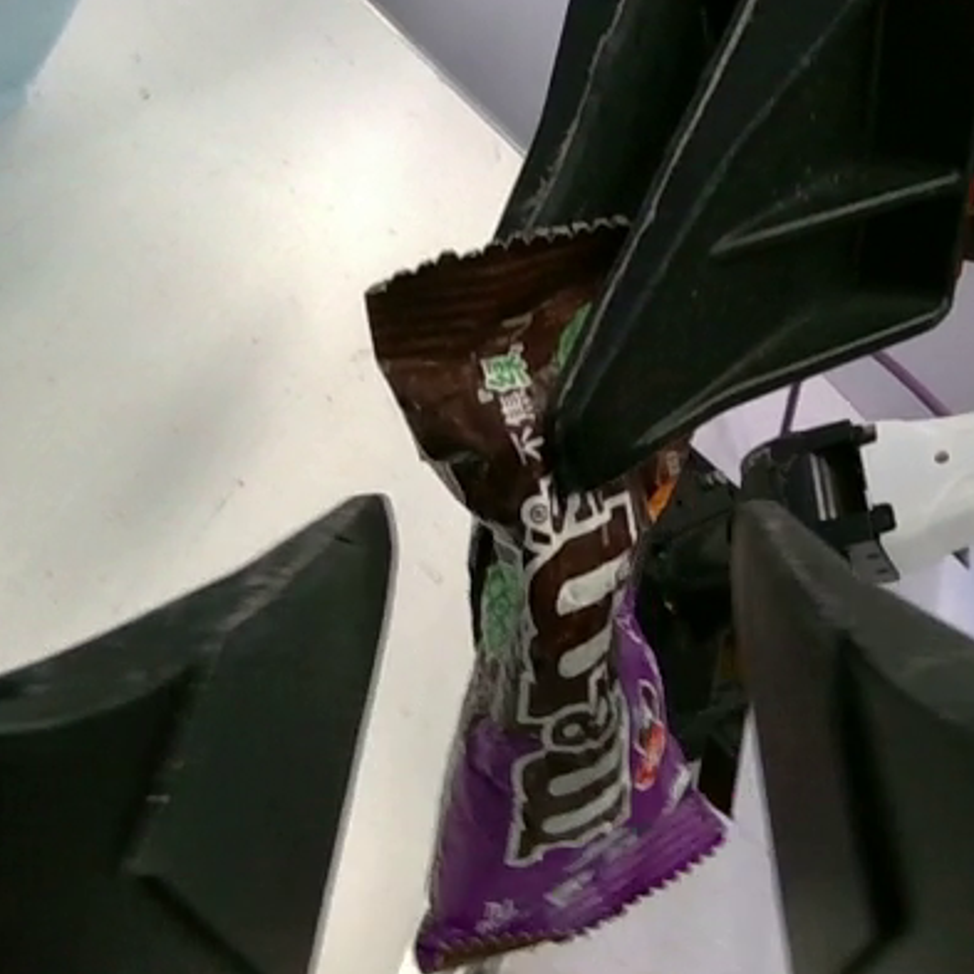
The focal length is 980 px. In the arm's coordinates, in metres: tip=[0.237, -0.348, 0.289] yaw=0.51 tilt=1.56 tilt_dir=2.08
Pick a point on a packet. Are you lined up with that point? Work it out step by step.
Packet: pixel (576, 811)
Going straight down, the gripper lands at: (558, 520)
Offset right in the image: about 0.018 m
Offset up in the image: about -0.036 m
Image right, in the arm's axes = (cos(yaw), sin(yaw)) = (cos(0.51), sin(0.51)) = (0.873, 0.488)
Image up, in the arm's axes = (-sin(yaw), cos(yaw)) = (-0.488, 0.873)
Move = offset right * image right + offset up * image up = 0.018 * (0.873, 0.488) + (-0.036) * (-0.488, 0.873) = (0.033, -0.023) m
Goal = tip + move = (0.237, -0.348) + (0.033, -0.023) = (0.270, -0.371) m
Distance to move = sqrt(0.033^2 + (-0.023)^2) = 0.040 m
Lined up (within 0.02 m)? 0.040 >= 0.02, so no
